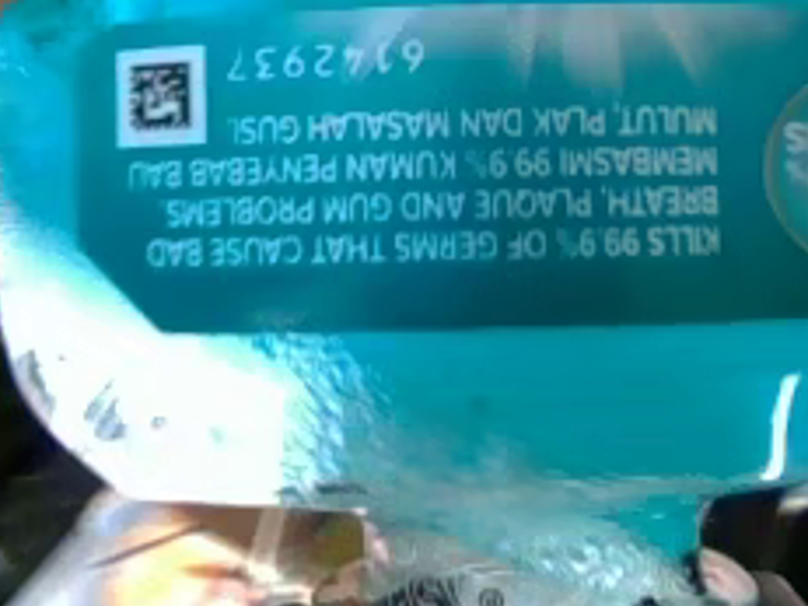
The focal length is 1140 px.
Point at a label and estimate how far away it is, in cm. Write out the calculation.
Location: (449, 166)
Endpoints: (532, 10), (539, 325)
Size in pixels = √((539 - 532)² + (325 - 10)²) = 315 px
Real size ≈ 1.9 cm
Depth = focal length × real size / size in pixels = 1140 × 1.9 / 315 = 6.9 cm
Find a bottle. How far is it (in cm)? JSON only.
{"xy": [512, 99], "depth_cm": 6.7}
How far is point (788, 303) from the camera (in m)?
0.07
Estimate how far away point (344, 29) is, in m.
0.07
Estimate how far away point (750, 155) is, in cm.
6.9
